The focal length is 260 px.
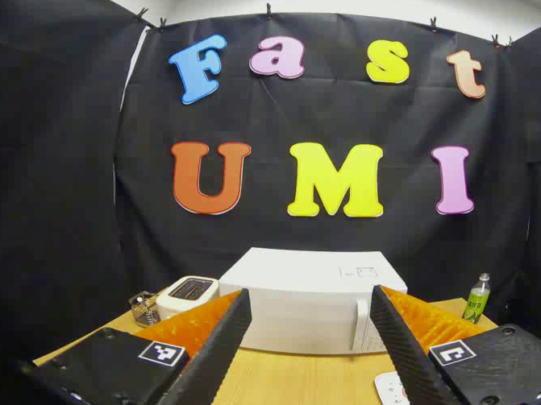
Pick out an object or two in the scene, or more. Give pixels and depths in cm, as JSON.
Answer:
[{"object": "toaster", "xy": [186, 294], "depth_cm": 59.6}, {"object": "microwave oven", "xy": [311, 301], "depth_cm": 48.3}]

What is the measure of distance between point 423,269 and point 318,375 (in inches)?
23.84

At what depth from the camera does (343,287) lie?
1.589ft

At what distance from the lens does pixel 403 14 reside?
788mm

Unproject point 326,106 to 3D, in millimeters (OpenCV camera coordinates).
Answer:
(195, -397, 863)

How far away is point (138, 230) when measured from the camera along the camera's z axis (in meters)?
0.938

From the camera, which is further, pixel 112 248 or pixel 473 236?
pixel 112 248

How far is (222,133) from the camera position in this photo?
91.0 cm

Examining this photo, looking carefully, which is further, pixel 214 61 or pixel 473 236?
pixel 214 61

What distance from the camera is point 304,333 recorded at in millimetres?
503

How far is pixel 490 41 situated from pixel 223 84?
132.7 cm

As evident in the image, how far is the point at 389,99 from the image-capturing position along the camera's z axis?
818mm

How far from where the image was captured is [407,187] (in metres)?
0.808

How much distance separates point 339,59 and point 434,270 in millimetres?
1007

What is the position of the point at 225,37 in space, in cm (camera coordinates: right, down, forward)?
(-23.3, -79.2, 89.0)

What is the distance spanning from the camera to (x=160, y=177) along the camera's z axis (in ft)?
3.022

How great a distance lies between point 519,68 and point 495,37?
33.8 cm
